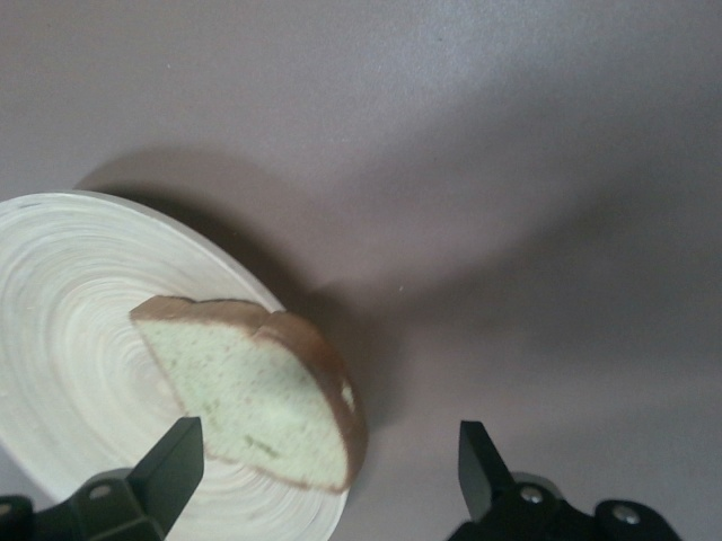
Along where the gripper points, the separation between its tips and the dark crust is 1.7 inches.
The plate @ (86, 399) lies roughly 10.8 inches from the fingertips.
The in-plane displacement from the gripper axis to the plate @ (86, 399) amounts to 8.1 inches to the left and 2.4 inches down.
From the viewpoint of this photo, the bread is 8.7 inches away.
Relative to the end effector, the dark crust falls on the left.
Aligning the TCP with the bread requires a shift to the left.
